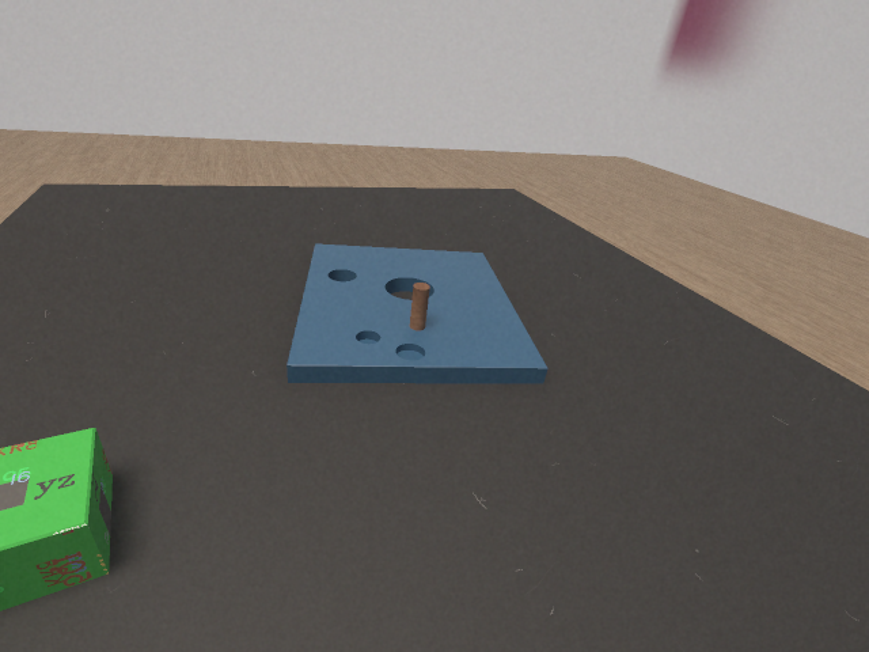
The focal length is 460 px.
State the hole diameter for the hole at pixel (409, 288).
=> about 3.9 cm
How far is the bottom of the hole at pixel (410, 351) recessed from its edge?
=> about 0.5 cm
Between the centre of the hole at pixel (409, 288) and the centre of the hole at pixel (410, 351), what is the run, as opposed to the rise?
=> about 8.9 cm
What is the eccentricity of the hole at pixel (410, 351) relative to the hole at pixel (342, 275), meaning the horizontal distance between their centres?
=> about 11.7 cm
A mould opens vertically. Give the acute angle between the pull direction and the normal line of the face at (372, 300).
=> about 0°
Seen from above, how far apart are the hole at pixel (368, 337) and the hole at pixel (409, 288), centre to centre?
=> about 8.0 cm
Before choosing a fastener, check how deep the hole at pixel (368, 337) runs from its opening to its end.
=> about 0.7 cm
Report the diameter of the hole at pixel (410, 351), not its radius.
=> about 1.9 cm
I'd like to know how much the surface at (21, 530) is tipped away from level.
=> about 0°
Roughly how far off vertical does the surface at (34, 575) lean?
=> about 0°
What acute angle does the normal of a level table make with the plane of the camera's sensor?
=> about 31°
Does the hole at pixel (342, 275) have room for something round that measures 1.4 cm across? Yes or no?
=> yes
